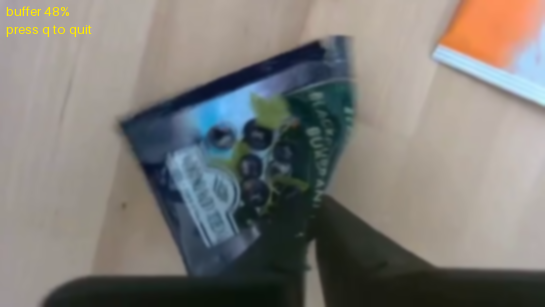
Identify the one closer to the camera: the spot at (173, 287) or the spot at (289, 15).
Closer: the spot at (173, 287)

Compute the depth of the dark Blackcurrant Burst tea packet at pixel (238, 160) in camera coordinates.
It's 0.093 m away.

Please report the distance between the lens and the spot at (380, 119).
Approximately 0.096 m.

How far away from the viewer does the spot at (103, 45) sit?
Maybe 0.094 m.

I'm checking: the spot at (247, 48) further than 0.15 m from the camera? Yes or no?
no

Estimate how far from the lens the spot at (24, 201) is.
About 0.102 m.

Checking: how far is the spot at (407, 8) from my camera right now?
0.091 m, roughly.

